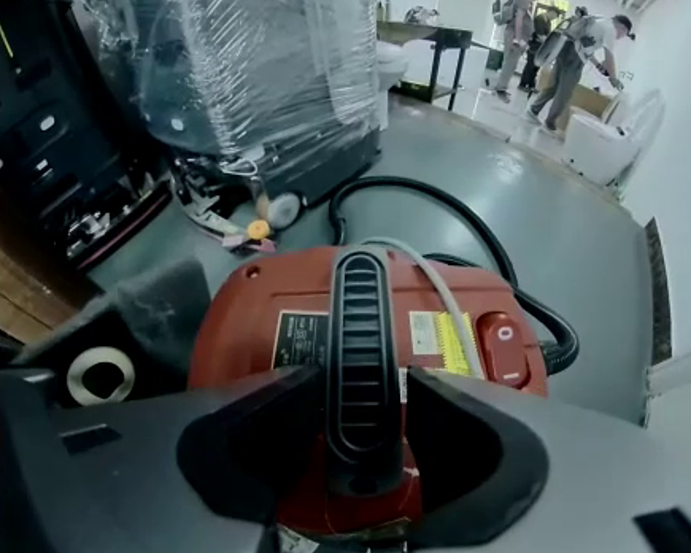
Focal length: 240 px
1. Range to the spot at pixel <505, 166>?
about 0.968 m
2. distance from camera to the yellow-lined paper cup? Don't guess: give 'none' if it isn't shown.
none
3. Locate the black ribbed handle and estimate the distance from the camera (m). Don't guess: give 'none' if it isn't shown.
<362, 336>, 0.114 m
